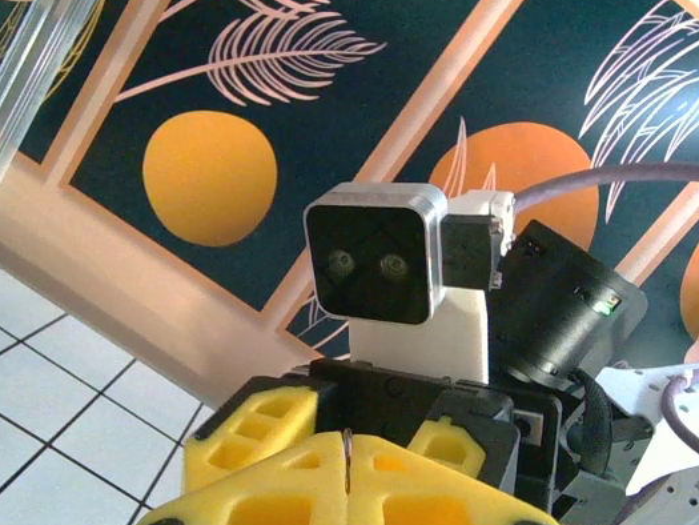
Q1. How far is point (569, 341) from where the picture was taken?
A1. 8.9 inches

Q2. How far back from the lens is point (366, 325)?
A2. 7.5 inches

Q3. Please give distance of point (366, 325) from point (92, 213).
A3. 24.6 inches

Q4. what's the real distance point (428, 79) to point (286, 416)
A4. 22.7 inches

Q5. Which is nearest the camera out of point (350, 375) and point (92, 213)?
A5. Point (350, 375)

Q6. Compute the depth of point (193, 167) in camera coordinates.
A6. 26.9 inches

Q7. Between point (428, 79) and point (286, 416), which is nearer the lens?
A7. Point (286, 416)

